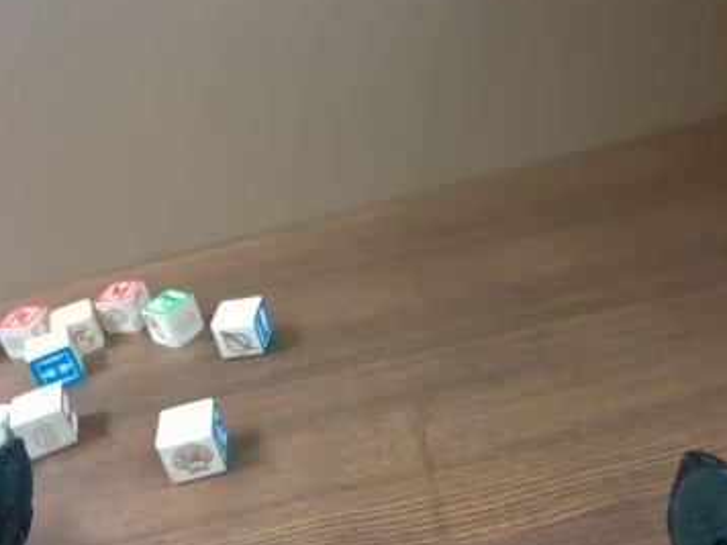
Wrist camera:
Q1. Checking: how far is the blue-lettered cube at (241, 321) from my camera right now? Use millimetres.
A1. I'd say 444 millimetres.

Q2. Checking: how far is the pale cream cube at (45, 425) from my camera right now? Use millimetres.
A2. I'd say 397 millimetres.

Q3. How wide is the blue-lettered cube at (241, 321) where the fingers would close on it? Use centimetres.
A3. 3.8 centimetres, roughly.

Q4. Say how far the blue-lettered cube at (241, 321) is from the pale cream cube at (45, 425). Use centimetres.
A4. Around 13.3 centimetres, point to point.

